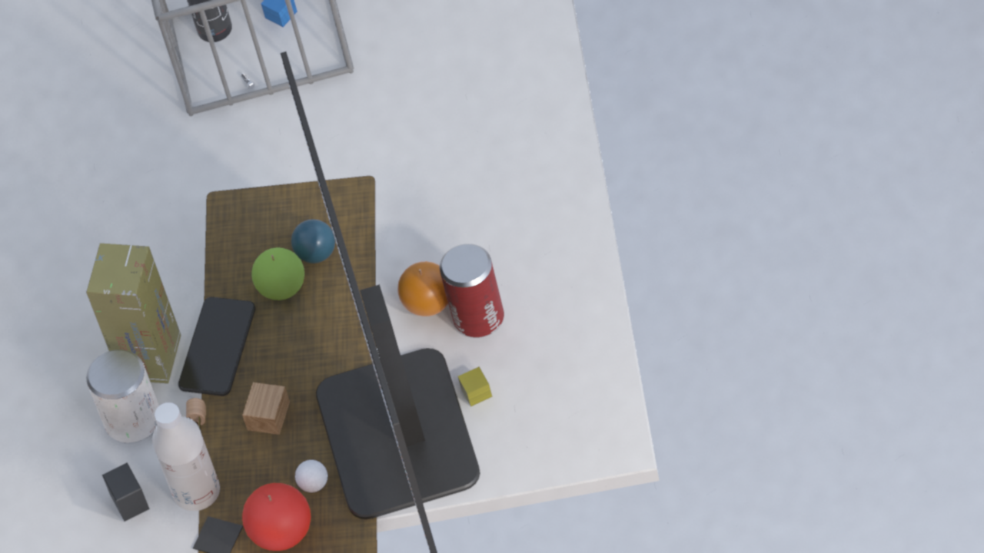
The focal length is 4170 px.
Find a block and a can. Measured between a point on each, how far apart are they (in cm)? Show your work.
Block: at (266, 408), depth ≈ 522.1 cm
Can: at (472, 290), depth ≈ 519.2 cm
Gap across the image ≈ 29.7 cm
Depth gap = 522.1 - 519.2 = 2.9 cm
Distance = sqrt(gap across the image^2 + depth gap^2) = sqrt(29.7^2 + 2.9^2) = 29.8 cm
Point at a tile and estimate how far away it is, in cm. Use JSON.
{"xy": [217, 536], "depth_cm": 516.3}
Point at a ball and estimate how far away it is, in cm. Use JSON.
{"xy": [311, 475], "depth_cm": 515.3}
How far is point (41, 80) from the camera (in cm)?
562.4
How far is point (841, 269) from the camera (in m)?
6.32
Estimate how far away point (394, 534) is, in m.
6.17
